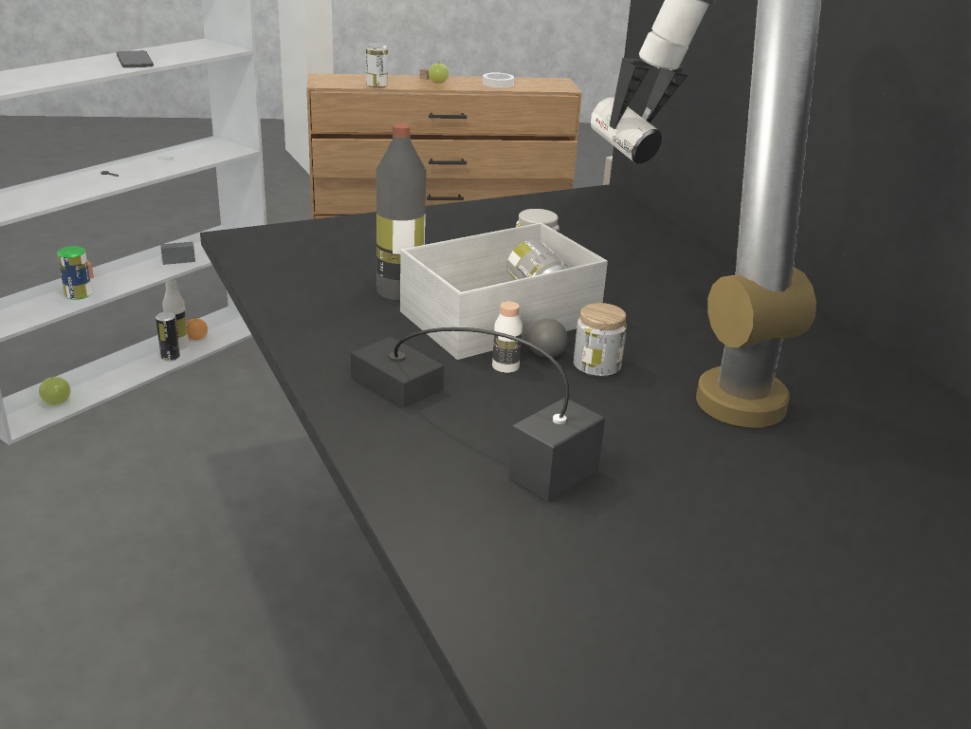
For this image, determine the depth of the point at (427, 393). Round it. Its depth is about 1.5m.
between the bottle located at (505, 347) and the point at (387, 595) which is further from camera The point at (387, 595) lies farther out.
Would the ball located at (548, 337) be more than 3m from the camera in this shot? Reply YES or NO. NO
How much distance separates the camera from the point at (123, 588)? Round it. Close to 2.0m.
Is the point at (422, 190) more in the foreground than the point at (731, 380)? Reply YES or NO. NO
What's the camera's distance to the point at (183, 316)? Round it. 2.8m, roughly.
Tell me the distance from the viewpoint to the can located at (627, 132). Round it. It's roughly 1.7m from the lens.
